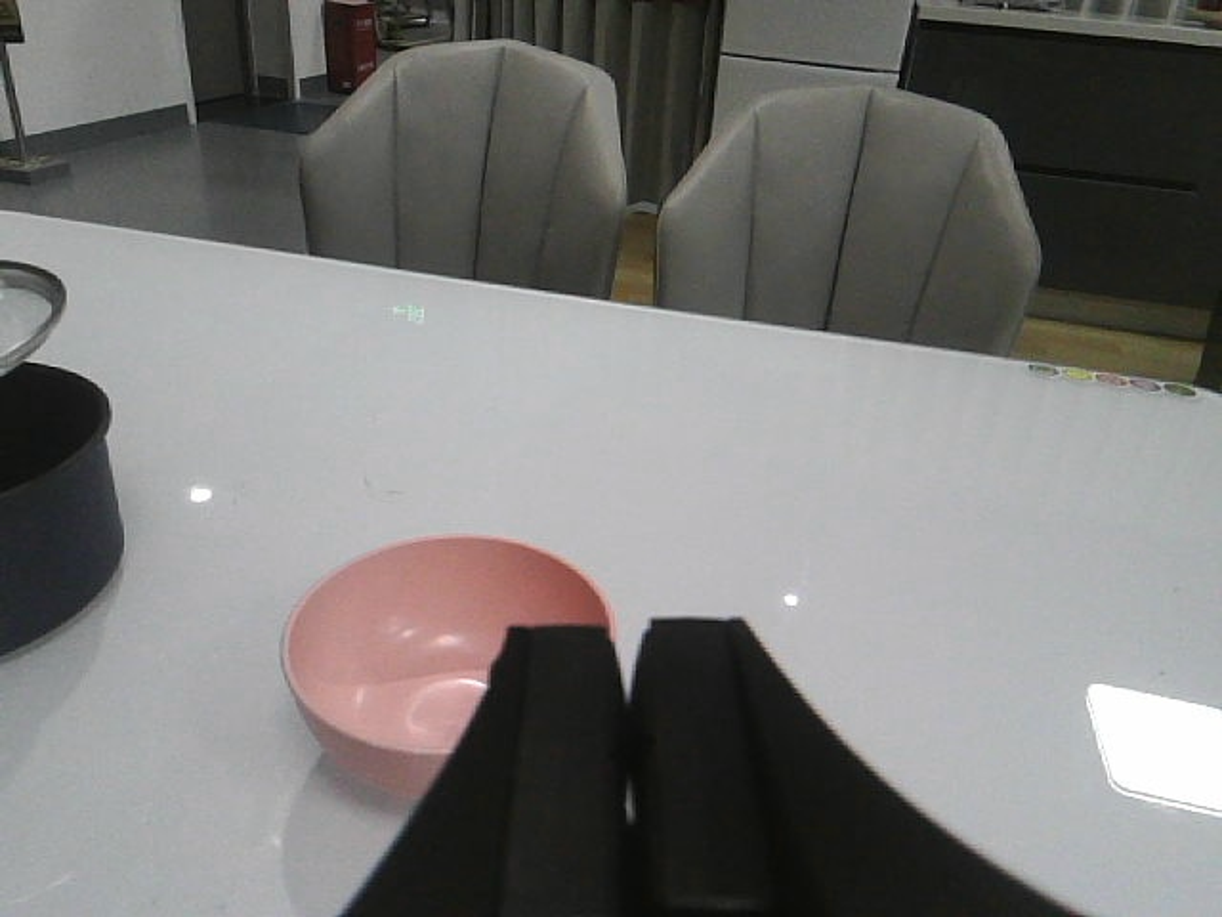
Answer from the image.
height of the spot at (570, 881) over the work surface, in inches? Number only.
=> 9.8
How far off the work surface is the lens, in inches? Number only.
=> 12.3
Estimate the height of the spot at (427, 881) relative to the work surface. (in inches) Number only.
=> 9.9
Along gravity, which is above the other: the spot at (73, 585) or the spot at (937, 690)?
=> spot at (73, 585)
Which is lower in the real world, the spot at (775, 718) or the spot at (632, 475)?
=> spot at (632, 475)
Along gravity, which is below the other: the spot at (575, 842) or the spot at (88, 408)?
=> spot at (88, 408)
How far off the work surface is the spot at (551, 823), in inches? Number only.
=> 9.8
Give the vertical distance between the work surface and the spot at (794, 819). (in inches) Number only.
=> 10.0
